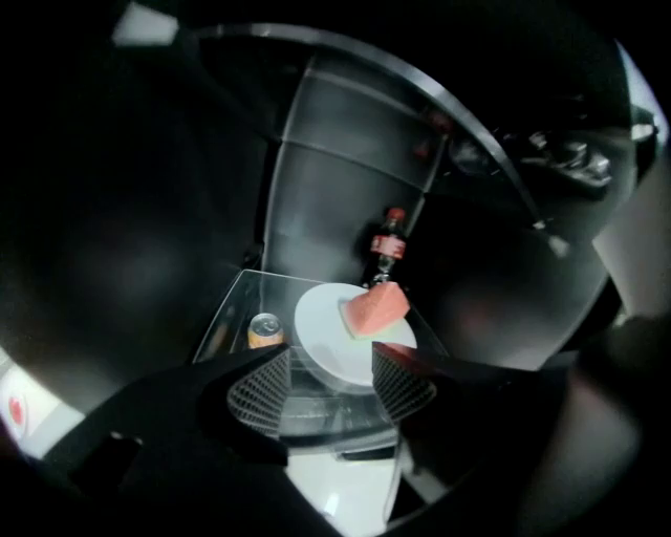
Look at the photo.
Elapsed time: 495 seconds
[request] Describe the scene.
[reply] A gripper with two dark, ridged jaws faces a clear shelf in a dark, fridge-like space. A white plate holding a pink wedge that looks like watermelon sits on the shelf, with a small can to its left. A dark bottle with a red cap and red label stands behind the plate.
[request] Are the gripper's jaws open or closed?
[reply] The gripper's jaws are open.
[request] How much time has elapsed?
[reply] 495 seconds have elapsed.
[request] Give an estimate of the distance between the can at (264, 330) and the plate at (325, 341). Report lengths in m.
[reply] about 0.151 m
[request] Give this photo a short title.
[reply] Gripper Reaching Toward a Clear Shelf
